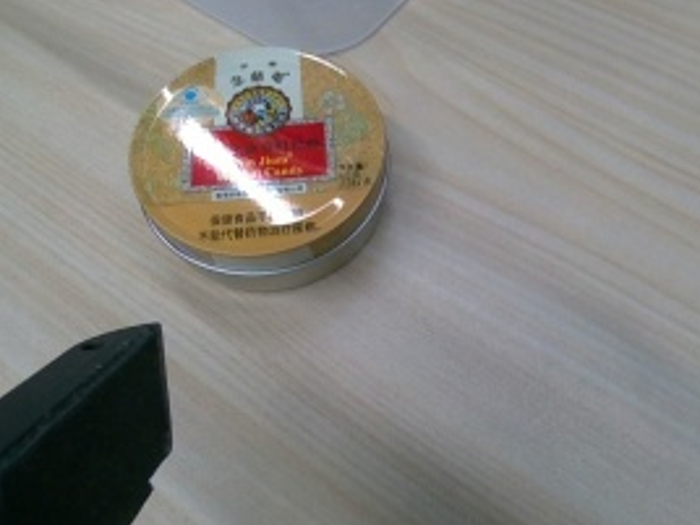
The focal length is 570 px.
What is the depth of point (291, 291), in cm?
16.2
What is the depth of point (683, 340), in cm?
15.7
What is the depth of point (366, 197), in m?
0.15
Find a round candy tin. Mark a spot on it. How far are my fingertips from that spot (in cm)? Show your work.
Where the fingertips would meet: pixel (430, 343), depth: about 11.2 cm
Round candy tin: pixel (257, 152), depth: about 15.2 cm
Ahead = object depth - fingertip depth = 15.2 - 11.2 = 4.0 cm
Right of the fingertips: about -4.3 cm
Down from the fingertips: about -4.8 cm
Total distance = sqrt(ahead^2 + right^2 + down^2) = sqrt(4.0^2 + (-4.3)^2 + (-4.8)^2) = 7.6 cm
